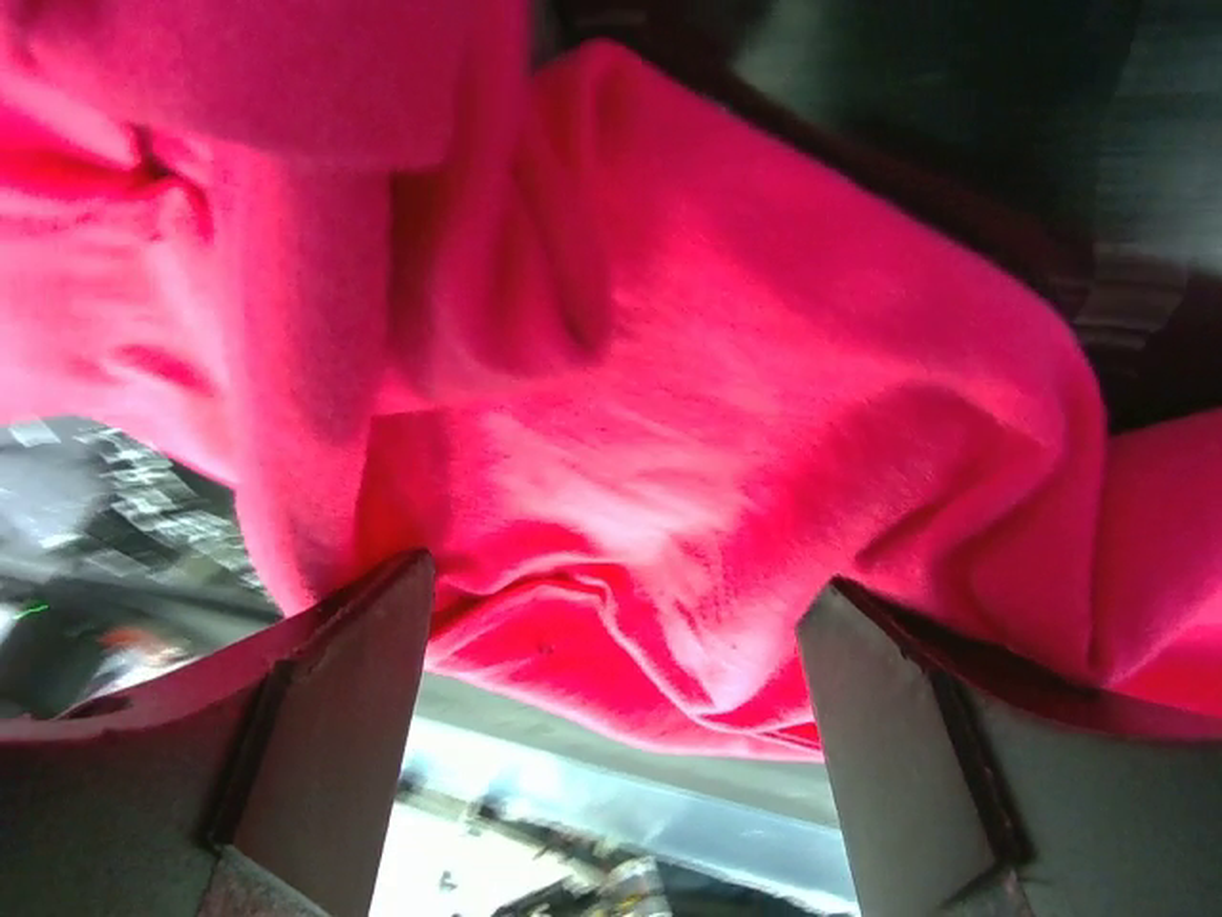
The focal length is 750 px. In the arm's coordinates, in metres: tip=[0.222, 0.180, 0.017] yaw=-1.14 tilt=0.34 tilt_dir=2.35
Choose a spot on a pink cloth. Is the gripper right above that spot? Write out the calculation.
Pink cloth: pixel (558, 333)
Going straight down, the gripper lands at: (609, 564)
Error right in the picture ≈ -0.007 m
Error up in the picture ≈ 0.062 m
Picture right, in the arm's axes = (cos(yaw), sin(yaw)) = (cos(-1.14), sin(-1.14)) = (0.418, -0.909)
Picture up, in the arm's axes = (-sin(yaw), cos(yaw)) = (0.909, 0.418)
Move = error right × picture right + error up × picture up = -0.007 × (0.418, -0.909) + 0.062 × (0.909, 0.418) = (0.053, 0.032) m
New position = tip + move = (0.222, 0.180) + (0.053, 0.032) = (0.275, 0.212) m
Length of the move = √(0.053² + 0.032²) = 0.062 m
Lined up (within 0.02 m)? 0.062 ≥ 0.02, so no
